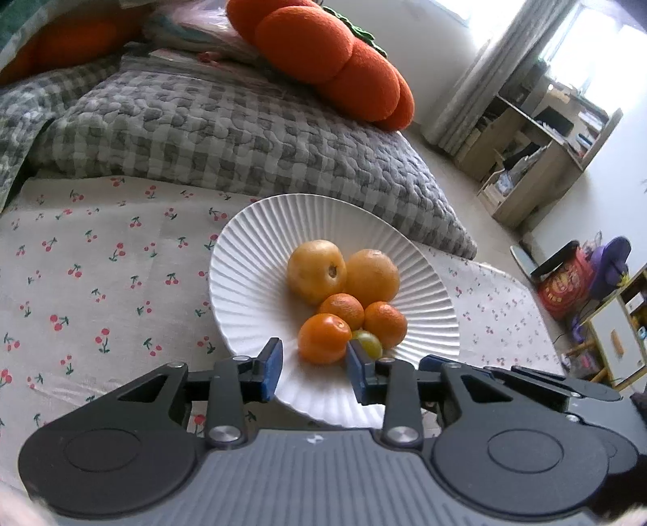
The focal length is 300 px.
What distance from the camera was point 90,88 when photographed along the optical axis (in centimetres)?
28.0

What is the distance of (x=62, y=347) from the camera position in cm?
15.1

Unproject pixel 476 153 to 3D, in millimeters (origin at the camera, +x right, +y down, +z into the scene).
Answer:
(1272, -960, 1967)

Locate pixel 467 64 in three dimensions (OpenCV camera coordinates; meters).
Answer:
(1.190, -1.650, 1.681)

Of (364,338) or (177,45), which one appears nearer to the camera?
(364,338)

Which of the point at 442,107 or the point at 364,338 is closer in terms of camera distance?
the point at 364,338

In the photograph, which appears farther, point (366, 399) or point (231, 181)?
point (231, 181)

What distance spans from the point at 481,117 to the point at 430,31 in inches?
30.65

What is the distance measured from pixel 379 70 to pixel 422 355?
0.37 m

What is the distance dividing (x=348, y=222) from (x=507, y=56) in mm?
2346

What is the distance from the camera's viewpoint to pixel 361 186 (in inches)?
13.27

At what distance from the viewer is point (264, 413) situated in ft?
0.62

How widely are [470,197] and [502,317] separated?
1.68 meters

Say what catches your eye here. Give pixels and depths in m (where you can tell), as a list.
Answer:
- white ribbed plate [251, 259]: 0.225 m
- green fruit [369, 343]

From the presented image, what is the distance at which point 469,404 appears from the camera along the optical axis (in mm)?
67

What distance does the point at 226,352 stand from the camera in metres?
0.20

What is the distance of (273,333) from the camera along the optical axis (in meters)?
0.21

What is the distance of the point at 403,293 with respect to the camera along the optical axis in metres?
0.28
